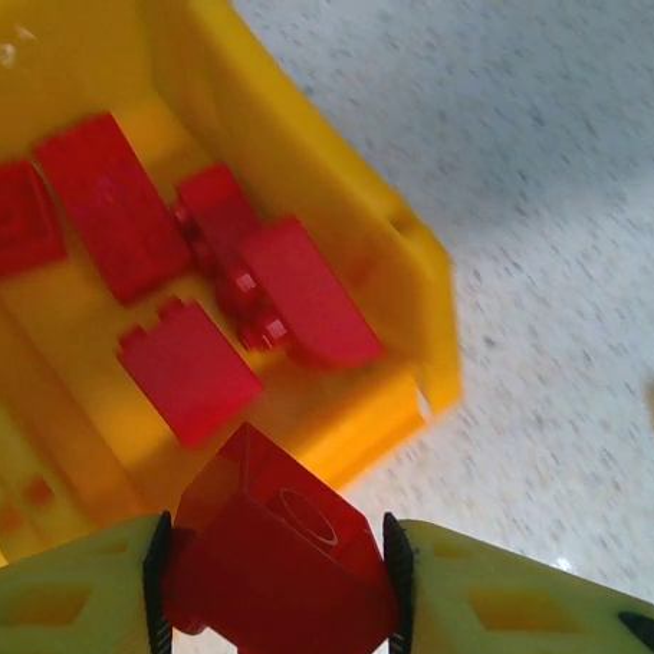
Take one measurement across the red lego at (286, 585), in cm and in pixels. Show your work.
Actual size: about 3.8 cm
Edges: (181, 500), (370, 653)
Apparent size = sqrt((370 - 181)^2 + (653 - 500)^2) = 243 px
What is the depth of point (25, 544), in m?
0.128
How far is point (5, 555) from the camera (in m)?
0.128
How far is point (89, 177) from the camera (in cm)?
20.0
